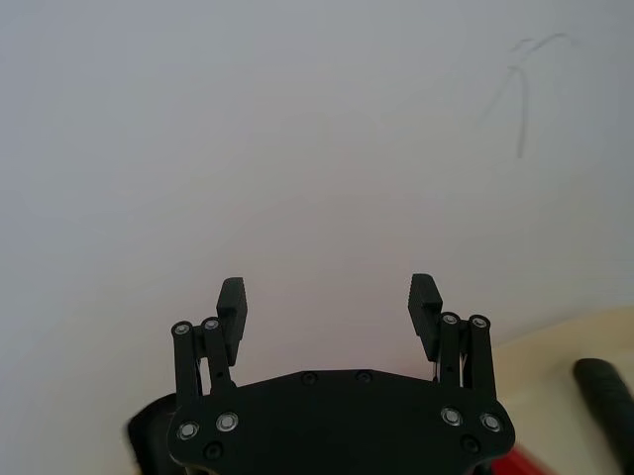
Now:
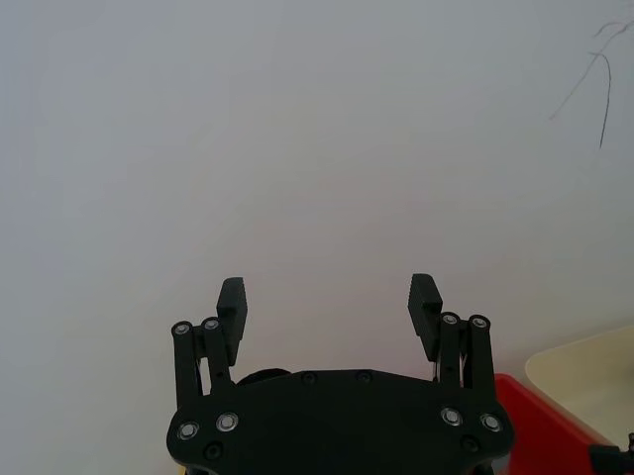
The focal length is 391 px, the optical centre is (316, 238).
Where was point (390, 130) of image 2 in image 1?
[317, 137]
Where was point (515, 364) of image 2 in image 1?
hidden
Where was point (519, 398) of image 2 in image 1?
hidden
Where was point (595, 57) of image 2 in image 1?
[513, 71]
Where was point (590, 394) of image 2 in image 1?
[520, 395]
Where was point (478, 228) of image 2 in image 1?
[410, 236]
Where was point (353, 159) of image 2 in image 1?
[278, 168]
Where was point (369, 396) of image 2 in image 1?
on the gripper
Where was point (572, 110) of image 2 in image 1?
[494, 120]
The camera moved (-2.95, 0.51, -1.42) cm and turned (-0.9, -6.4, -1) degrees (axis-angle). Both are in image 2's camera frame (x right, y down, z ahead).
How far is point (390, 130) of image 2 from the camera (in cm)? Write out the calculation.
Same point in image 1: (317, 137)
Lens distortion: small
Without the rotation = (317, 137) rotated by (0.9, 6.4, 1) degrees = (363, 130)
Disparity in x = 363 - 390 = -27 px
Pixels from centre = 363 - 316 = 47 px
Depth = (focal length * move right - pixels from centre * move ahead) / disparity = (391 * (-2.95) - 47 * (-1.42)) / (-27) = (-1153.45 - (-66.74)) / (-27) = -1086.71 / (-27) = 40.2 cm
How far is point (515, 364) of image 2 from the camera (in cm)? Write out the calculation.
Same point in image 1: hidden, so can't triangulate
Depth by eye ≈ 50.8 cm
